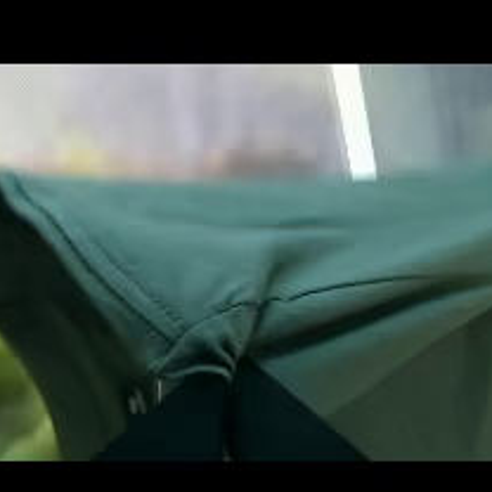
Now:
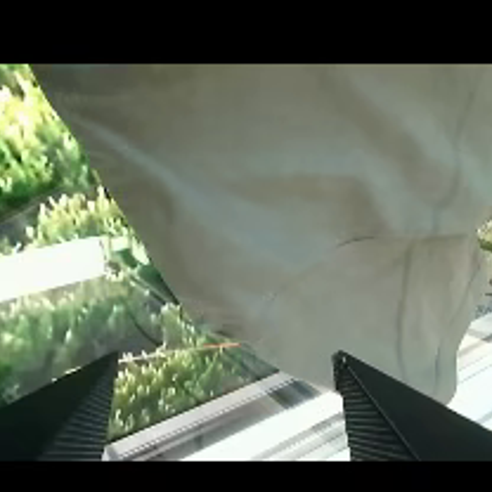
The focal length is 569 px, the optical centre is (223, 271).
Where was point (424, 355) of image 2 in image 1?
out of view
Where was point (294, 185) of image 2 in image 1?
out of view
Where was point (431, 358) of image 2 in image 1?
out of view
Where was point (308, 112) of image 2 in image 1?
out of view
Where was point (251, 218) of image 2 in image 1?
out of view
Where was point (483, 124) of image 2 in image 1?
out of view
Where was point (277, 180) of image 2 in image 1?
out of view
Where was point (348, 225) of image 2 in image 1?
out of view
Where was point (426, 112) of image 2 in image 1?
out of view
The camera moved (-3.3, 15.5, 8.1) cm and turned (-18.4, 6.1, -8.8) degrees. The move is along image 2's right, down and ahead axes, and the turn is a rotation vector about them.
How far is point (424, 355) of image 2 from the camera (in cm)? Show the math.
Same point in image 1: out of view, so can't triangulate
Estimated depth ≈ 39.1 cm
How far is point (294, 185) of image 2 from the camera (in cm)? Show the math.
Same point in image 1: out of view, so can't triangulate
Estimated depth ≈ 28.7 cm
